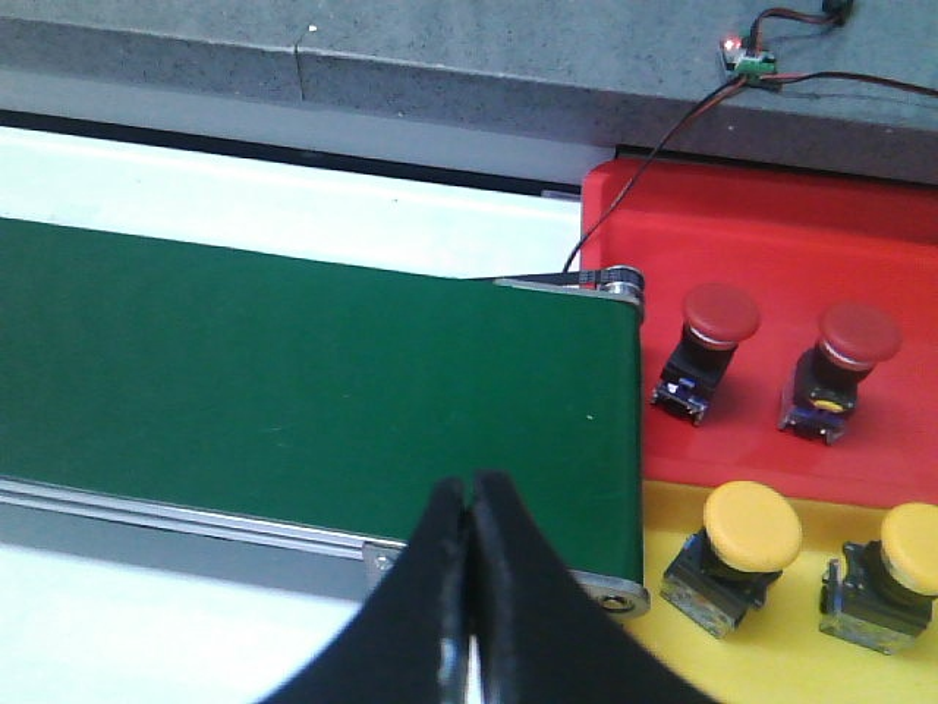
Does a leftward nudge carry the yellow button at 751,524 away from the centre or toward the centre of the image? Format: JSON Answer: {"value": "toward the centre"}
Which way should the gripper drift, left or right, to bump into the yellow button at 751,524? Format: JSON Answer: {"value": "right"}
